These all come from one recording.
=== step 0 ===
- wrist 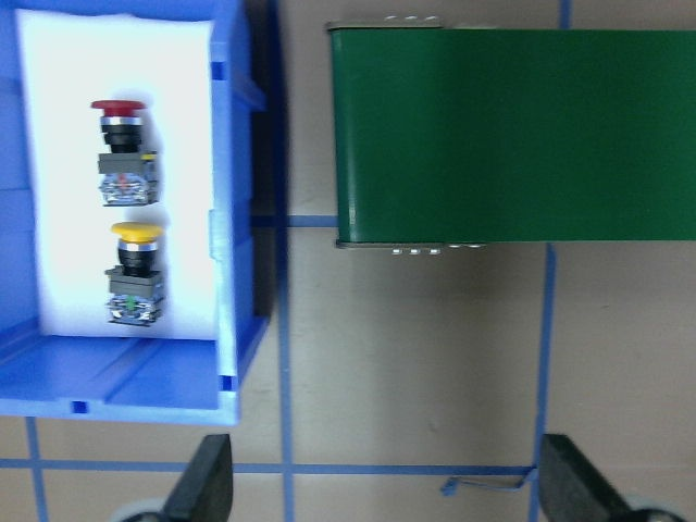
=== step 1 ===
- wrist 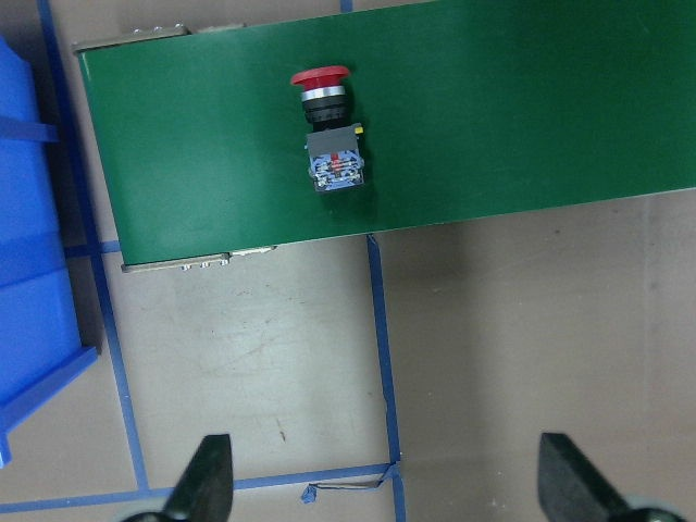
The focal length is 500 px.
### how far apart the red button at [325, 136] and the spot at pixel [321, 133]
4 mm

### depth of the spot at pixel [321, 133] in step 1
333 mm

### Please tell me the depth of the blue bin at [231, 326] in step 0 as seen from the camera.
330 mm

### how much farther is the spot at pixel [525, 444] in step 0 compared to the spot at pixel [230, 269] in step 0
154 mm

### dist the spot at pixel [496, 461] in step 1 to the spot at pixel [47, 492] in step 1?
424 mm

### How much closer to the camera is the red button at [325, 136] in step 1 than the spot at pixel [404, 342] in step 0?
121 mm

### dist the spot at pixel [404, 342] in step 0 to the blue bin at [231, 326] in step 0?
179 mm

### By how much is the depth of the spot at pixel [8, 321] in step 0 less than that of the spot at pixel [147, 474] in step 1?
77 mm

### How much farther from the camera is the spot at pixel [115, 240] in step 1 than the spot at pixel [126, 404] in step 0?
95 mm

